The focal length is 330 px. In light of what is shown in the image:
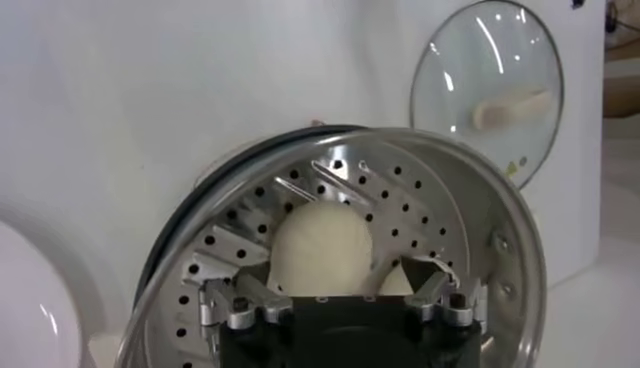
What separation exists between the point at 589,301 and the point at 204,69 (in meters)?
0.701

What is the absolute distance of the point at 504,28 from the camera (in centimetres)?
47.6

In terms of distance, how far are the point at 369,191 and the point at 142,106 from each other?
0.242 meters

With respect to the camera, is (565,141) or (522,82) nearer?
(522,82)

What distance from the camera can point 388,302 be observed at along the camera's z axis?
0.158 metres

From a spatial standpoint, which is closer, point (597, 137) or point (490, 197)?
point (490, 197)

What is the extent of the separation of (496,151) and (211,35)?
0.430 metres

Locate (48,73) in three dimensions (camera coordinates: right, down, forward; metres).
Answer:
(-0.250, -0.106, 0.297)

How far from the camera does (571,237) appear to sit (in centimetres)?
60.4

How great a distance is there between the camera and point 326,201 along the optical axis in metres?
0.250

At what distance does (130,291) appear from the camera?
0.353 meters

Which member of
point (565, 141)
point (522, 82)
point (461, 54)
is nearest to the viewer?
point (461, 54)

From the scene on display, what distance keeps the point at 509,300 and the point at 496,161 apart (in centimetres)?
28.8

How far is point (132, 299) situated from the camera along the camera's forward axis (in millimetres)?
355

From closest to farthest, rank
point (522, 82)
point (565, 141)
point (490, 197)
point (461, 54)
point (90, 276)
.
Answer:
point (490, 197) < point (90, 276) < point (461, 54) < point (522, 82) < point (565, 141)

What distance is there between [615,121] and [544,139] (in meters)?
1.323

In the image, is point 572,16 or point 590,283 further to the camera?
point 590,283

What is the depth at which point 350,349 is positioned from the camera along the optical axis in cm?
12.7

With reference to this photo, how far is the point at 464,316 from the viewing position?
14.5cm

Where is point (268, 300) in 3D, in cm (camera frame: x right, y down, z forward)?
(-2.5, 5.1, 15.4)

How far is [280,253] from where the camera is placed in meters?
0.232

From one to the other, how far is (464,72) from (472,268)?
0.285 meters

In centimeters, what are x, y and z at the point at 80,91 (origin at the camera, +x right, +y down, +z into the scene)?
(-22.8, -9.3, 30.7)
